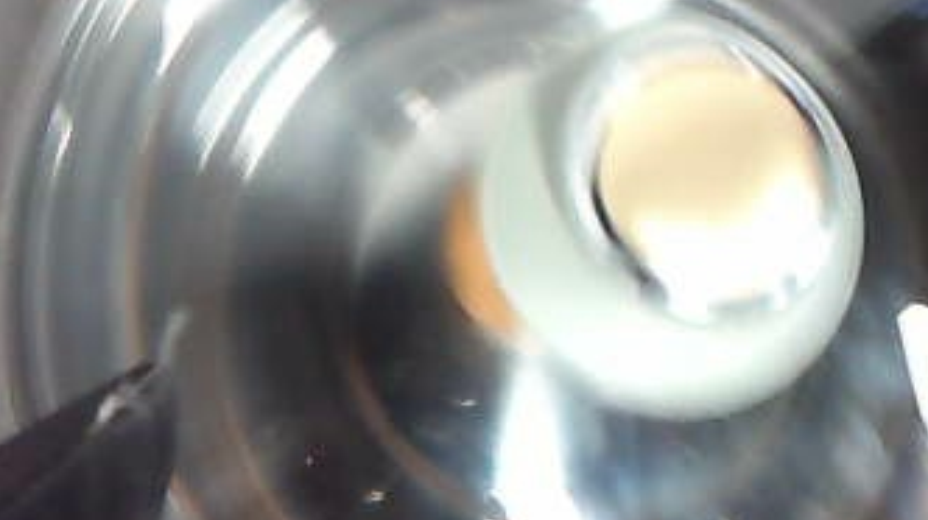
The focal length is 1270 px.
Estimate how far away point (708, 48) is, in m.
0.215
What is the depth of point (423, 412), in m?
0.342
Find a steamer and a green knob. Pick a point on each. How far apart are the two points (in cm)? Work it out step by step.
Steamer: pixel (566, 227), depth ≈ 21.1 cm
Green knob: pixel (700, 185), depth ≈ 20.8 cm
Offset across the image ≈ 2.3 cm
Depth offset = 21.1 - 20.8 = 0.3 cm
Straight-line distance = sqrt(offset across the image^2 + depth offset^2) = sqrt(2.3^2 + 0.3^2) = 2.3 cm
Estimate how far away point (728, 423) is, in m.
0.360
